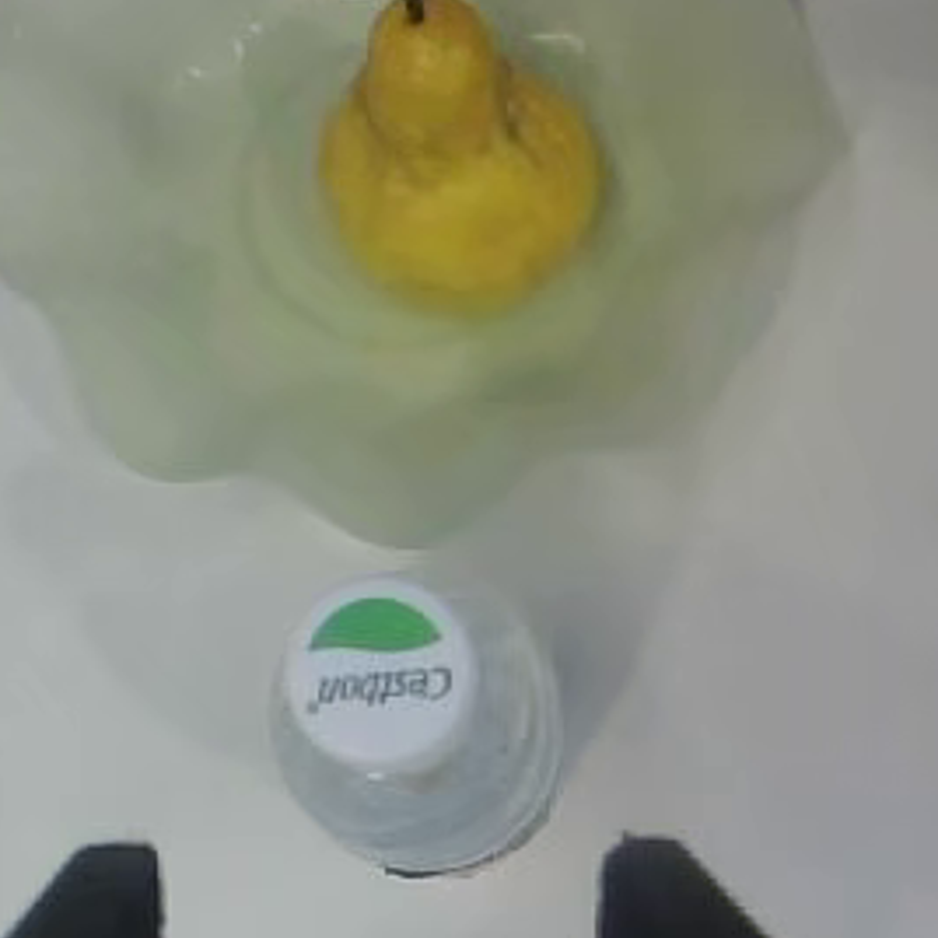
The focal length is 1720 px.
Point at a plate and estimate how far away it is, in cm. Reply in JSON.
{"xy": [134, 292], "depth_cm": 45.7}
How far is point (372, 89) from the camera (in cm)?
41.3
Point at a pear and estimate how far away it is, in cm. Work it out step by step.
Position in the image: (456, 159)
Edges: (358, 80), (557, 272)
Span in pixels = sqrt((557 - 358)^2 + (272 - 80)^2) = 277 px
Actual span: about 7.3 cm
Depth = focal length * actual span / span in pixels = 1720 * 7.3 / 277 = 45.3 cm
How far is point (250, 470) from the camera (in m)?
0.427
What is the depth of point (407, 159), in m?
0.416
